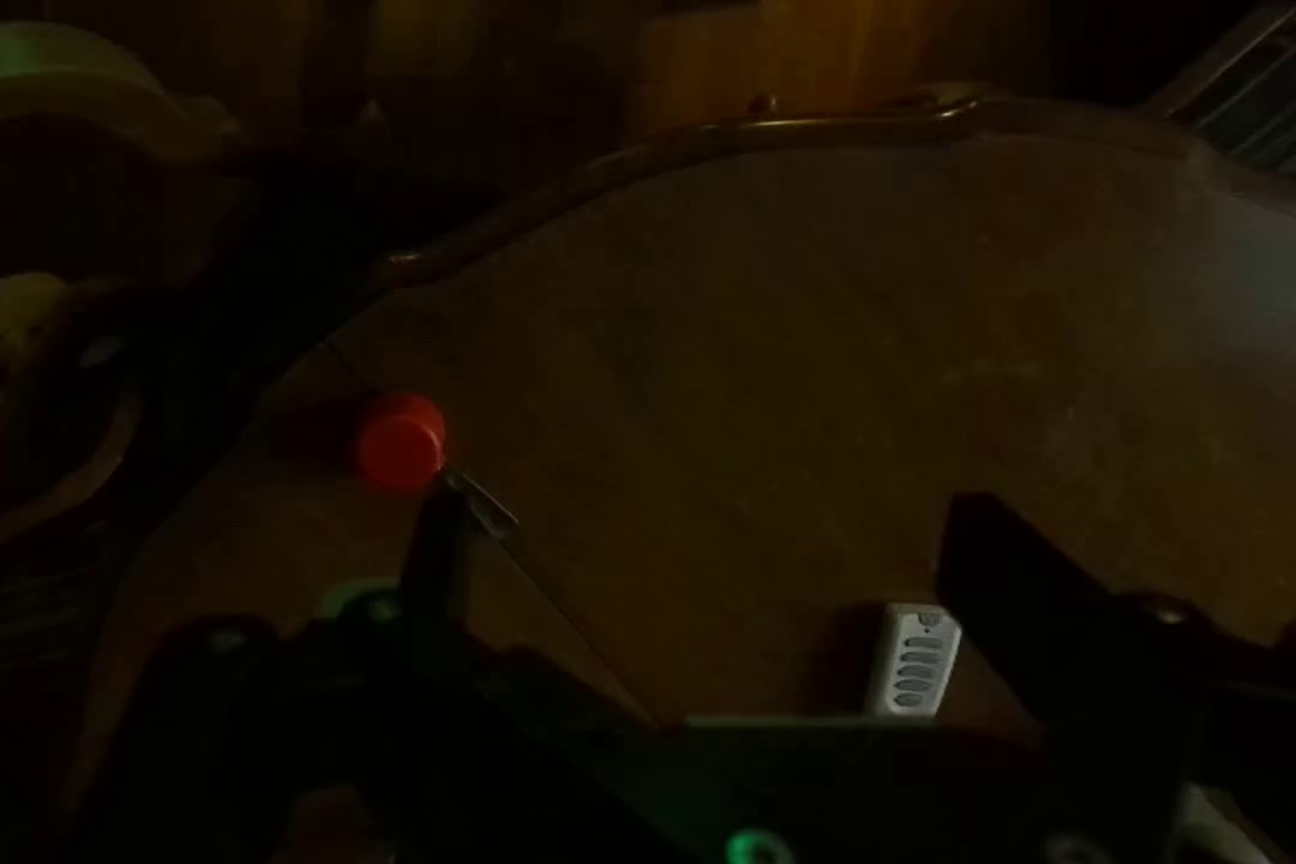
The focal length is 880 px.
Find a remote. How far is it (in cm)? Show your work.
Position in the image: (919, 637)
Endpoints: (878, 654), (950, 670)
Size in pixels = √((950 − 878)² + (670 − 654)²) = 74 px
Physical size ≈ 5.1 cm
Depth = focal length × physical size / size in pixels = 880 × 5.1 / 74 = 60.6 cm
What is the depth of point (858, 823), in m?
0.08
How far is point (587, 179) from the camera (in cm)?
50.7
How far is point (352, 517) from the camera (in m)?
0.57
